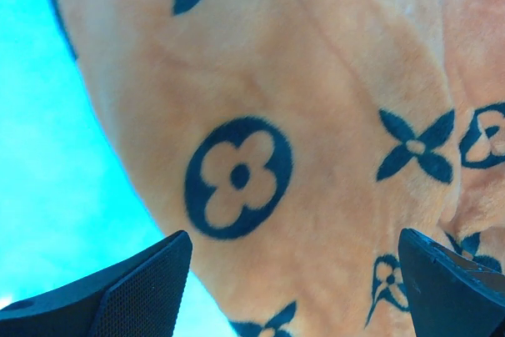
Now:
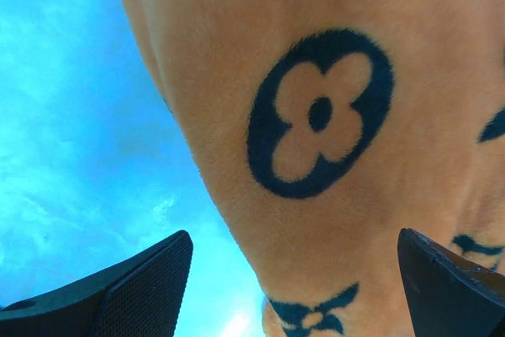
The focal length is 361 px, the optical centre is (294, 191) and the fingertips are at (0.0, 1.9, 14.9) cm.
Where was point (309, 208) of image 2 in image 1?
[242, 245]
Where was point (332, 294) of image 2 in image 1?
[275, 311]
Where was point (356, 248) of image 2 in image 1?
[288, 273]
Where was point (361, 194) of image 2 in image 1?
[285, 231]
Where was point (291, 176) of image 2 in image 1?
[222, 223]
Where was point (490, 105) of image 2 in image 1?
[377, 153]
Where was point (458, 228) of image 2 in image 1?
[381, 249]
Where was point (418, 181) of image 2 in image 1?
[332, 216]
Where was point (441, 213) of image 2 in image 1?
[358, 239]
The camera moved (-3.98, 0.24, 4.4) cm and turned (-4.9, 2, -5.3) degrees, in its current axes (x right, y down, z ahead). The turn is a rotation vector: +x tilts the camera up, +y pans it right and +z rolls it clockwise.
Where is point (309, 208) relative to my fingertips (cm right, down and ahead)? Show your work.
Match in image 1: (242, 245)
Lens distortion: small
Without the rotation = (242, 245) rotated by (4.9, -2, 5.3) degrees = (226, 208)
Parallax in x = 226 − 309 = -83 px
Pixels from centre = 226 − 294 = -68 px
Depth = (focal length × move right − pixels from centre × move ahead) ÷ parallax = (361 × (-3.98) − (-68) × 4.4) ÷ (-83) = (-1436.78 − (-299.2)) ÷ (-83) = -1137.58 ÷ (-83) = 13.7 cm
Right of the camera = (x − centre x) × depth ÷ focal length = (309 − 294) × 13.7 ÷ 361 = 0.6 cm
Down from the camera = (y − centre y) × depth ÷ focal length = (208 − 191) × 13.7 ÷ 361 = 0.6 cm
Offset = (right, down, depth) − fingertips = (0.6, 0.6, 13.7) − (0.0, 1.9, 14.9) = (0.6, -1.3, -1.2) cm
Between the fingers? maybe
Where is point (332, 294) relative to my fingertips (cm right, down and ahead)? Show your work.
Match in image 1: (275, 311)
Lens distortion: small
Without the rotation = (275, 311) rotated by (4.9, -2, 5.3) degrees = (254, 275)
Parallax in x = 254 − 332 = -78 px
Pixels from centre = 254 − 294 = -40 px
Depth = (focal length × move right − pixels from centre × move ahead) ÷ parallax = (361 × (-3.98) − (-40) × 4.4) ÷ (-78) = (-1436.78 − (-176)) ÷ (-78) = -1260.78 ÷ (-78) = 16.2 cm
Right of the camera = (x − centre x) × depth ÷ focal length = (332 − 294) × 16.2 ÷ 361 = 1.7 cm
Down from the camera = (y − centre y) × depth ÷ focal length = (294 − 191) × 16.2 ÷ 361 = 4.6 cm
Offset = (right, down, depth) − fingertips = (1.7, 4.6, 16.2) − (0.0, 1.9, 14.9) = (1.7, 2.7, 1.3) cm
Between the fingers? no
